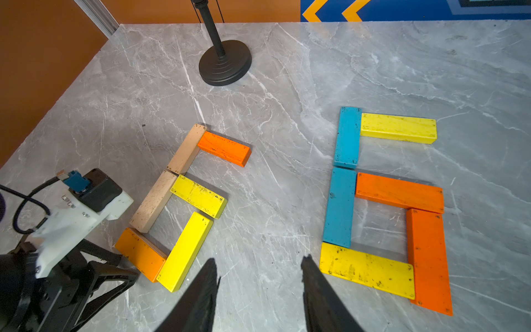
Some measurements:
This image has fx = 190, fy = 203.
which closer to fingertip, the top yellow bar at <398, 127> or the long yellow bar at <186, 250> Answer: The long yellow bar.
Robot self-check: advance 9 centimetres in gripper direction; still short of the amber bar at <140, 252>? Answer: Yep.
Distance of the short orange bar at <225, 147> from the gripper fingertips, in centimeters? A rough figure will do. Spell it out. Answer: Twenty-three centimetres.
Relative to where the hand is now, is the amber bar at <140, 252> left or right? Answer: Left.
